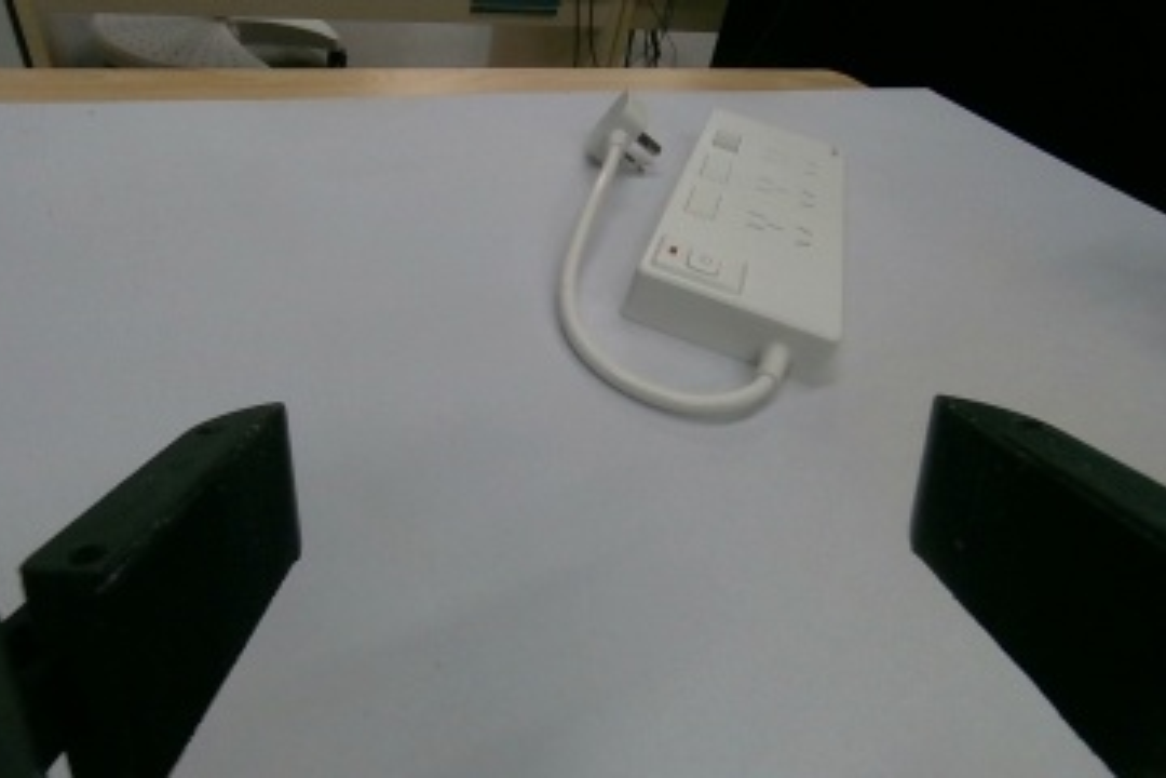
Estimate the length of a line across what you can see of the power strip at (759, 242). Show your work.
True size ~ 8.3 cm
Opposite edges: (665, 211), (840, 270)
Apparent size = sqrt((840 - 665)**2 + (270 - 211)**2) = 185 px
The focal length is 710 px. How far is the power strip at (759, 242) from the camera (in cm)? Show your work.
Distance = focal length * true size / apparent size = 710 * 8.3 / 185 = 31.9 cm
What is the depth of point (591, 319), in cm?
29.5
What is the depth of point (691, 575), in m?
0.21
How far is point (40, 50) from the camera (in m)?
1.17
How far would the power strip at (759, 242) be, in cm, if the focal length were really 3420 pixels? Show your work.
Distance = focal length * true size / apparent size = 3420 * 8.3 / 185 = 153.4 cm
